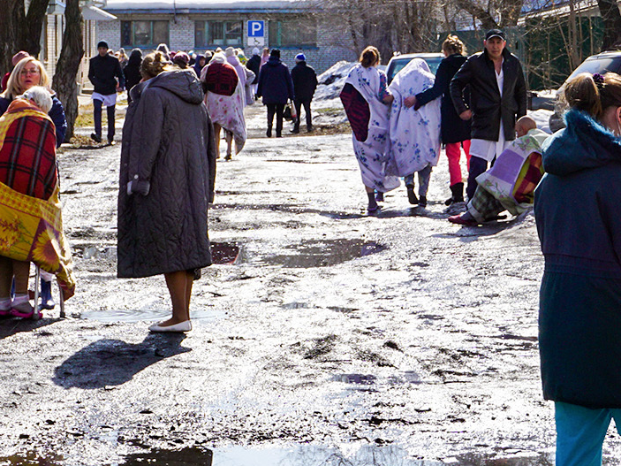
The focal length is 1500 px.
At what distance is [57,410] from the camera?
7.52m

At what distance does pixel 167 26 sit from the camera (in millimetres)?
79387

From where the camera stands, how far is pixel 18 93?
383 inches

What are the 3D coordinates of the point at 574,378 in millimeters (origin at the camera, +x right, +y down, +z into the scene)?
(856, 470, 4827)

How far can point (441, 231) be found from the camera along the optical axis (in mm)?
14380

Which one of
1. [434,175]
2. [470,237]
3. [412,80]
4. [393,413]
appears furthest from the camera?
[434,175]

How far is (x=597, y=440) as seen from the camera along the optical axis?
4.93 m

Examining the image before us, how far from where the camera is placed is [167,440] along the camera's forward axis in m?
6.99

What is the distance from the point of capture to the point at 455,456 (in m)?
6.66

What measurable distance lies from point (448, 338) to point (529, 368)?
0.98 metres

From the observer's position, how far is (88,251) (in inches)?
521

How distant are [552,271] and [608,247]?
0.22m

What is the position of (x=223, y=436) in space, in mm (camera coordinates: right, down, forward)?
(-406, 950, 7074)

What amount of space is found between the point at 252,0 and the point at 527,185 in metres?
67.0

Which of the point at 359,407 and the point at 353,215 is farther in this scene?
the point at 353,215

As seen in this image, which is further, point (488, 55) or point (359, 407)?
point (488, 55)

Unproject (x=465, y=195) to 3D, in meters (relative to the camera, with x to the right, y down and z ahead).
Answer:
(1.70, -0.40, 16.27)

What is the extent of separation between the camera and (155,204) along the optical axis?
918 centimetres

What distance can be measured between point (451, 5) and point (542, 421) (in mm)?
44137

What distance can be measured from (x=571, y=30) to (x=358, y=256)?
22808mm

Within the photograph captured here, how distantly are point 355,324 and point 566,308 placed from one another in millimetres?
4937

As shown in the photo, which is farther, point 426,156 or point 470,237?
point 426,156

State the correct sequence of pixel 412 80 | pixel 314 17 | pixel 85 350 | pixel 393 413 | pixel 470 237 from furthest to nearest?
pixel 314 17
pixel 412 80
pixel 470 237
pixel 85 350
pixel 393 413
